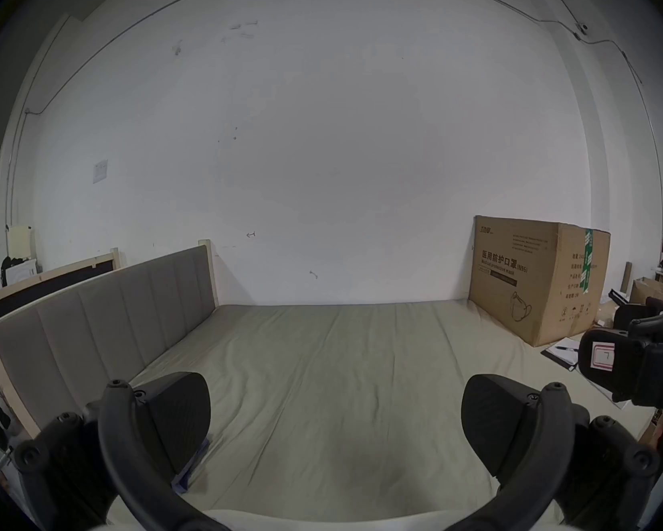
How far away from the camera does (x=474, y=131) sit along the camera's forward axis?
3.287 feet

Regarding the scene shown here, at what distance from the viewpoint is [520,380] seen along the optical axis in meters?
0.48

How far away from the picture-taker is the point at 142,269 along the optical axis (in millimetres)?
640

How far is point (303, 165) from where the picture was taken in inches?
42.79

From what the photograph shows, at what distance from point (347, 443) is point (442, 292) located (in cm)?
105.0

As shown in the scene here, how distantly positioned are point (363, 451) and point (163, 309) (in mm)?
854

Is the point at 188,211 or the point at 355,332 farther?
the point at 188,211

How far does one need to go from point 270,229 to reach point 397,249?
67.3 cm

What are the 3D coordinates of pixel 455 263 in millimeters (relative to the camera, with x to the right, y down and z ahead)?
(712, -14, 1180)

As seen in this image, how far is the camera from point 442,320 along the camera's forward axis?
960mm

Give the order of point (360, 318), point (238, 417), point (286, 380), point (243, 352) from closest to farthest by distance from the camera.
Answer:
point (238, 417) < point (286, 380) < point (243, 352) < point (360, 318)

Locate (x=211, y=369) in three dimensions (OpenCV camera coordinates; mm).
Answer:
(-400, 345, 644)

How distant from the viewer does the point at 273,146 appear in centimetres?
106.4

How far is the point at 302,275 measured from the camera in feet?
3.96

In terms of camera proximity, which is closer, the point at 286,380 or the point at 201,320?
the point at 286,380

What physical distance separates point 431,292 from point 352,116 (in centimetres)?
105.8

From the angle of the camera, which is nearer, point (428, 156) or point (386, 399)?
point (386, 399)

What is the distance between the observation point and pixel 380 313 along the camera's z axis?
1.08 metres

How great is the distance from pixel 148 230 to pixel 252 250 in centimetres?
76.3

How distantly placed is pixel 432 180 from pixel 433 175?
2.5 centimetres

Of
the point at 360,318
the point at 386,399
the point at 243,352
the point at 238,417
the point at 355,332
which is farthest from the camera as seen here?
the point at 360,318

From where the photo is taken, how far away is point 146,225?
1145 millimetres

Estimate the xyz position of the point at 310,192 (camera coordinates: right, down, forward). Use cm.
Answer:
(-11.0, -37.3, 111.6)
